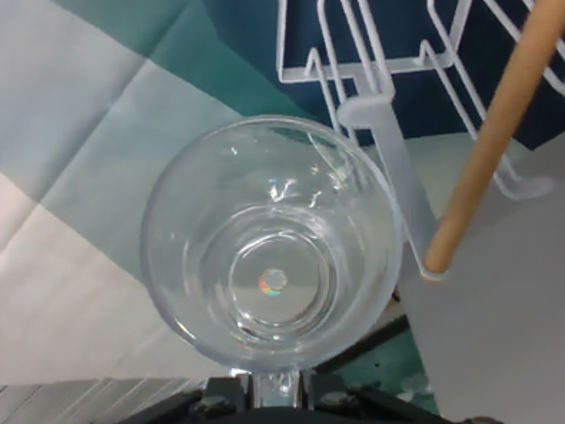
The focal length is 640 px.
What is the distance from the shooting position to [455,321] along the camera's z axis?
87.2 centimetres

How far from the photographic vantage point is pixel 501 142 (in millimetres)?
280

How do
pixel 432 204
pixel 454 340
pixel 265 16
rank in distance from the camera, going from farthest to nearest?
pixel 454 340
pixel 432 204
pixel 265 16

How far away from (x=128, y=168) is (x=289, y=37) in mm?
176

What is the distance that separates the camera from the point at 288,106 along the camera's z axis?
50.5 centimetres

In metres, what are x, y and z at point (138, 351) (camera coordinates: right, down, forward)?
(-0.179, 0.173, 0.806)

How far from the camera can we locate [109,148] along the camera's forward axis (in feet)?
1.668

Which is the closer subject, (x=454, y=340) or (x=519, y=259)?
(x=519, y=259)

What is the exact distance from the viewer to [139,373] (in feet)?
2.798

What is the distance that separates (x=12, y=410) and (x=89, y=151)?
0.533 m

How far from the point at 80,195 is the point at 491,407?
0.576 metres

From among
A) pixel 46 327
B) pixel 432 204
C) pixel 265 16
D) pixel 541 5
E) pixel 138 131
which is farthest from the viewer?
pixel 46 327

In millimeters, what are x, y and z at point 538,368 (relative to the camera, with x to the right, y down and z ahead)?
(307, 188, 778)

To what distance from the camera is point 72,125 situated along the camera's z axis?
482mm

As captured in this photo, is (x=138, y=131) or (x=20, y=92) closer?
(x=20, y=92)

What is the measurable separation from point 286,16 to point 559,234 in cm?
49.5

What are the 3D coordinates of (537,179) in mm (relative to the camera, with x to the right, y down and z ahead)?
(140, -18, 356)

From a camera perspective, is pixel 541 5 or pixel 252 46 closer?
pixel 541 5

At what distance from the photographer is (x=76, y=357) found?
0.781 metres

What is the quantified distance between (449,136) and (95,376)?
539mm

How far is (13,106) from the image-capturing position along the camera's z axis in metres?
0.459

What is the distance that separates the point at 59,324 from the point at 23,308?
0.051 meters

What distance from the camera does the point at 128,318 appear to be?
0.734 metres
